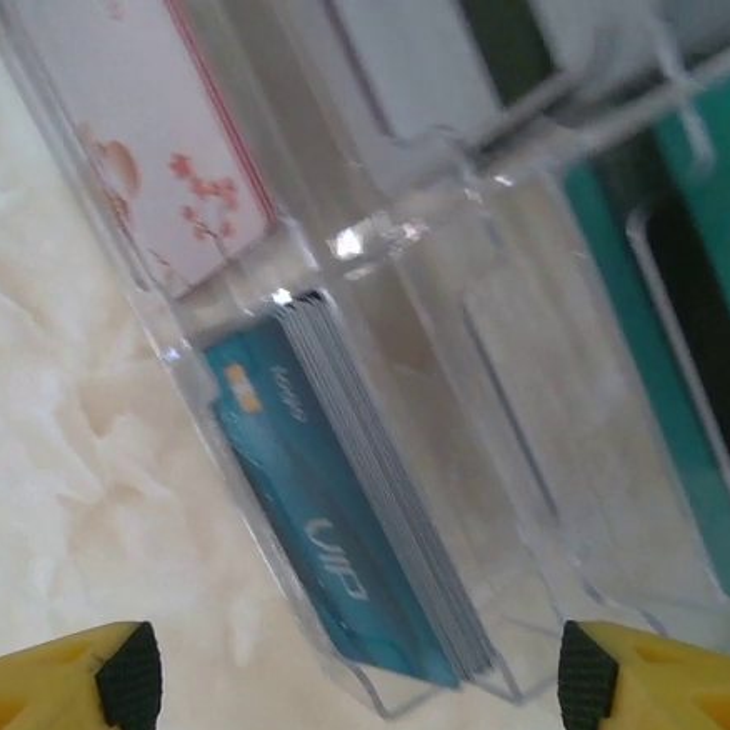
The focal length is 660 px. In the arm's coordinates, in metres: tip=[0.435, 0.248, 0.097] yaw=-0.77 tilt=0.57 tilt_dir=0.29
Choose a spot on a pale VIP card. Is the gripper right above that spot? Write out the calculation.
Pale VIP card: pixel (120, 62)
Spot straight below the gripper: (263, 551)
Gap right in the picture: about -0.035 m
Gap up in the picture: about 0.105 m
Picture right, in the arm's axes = (cos(yaw), sin(yaw)) = (cos(-0.77), sin(-0.77)) = (0.718, -0.696)
Picture up, in the arm's axes = (-sin(yaw), cos(yaw)) = (0.696, 0.718)
Move = gap right * picture right + gap up * picture up = -0.035 * (0.718, -0.696) + 0.105 * (0.696, 0.718) = (0.048, 0.100) m
New position = tip + move = (0.435, 0.248) + (0.048, 0.100) = (0.483, 0.348) m
Length of the move = sqrt(0.048^2 + 0.100^2) = 0.111 m
Lined up (within 0.02 m)? 0.111 >= 0.02, so no
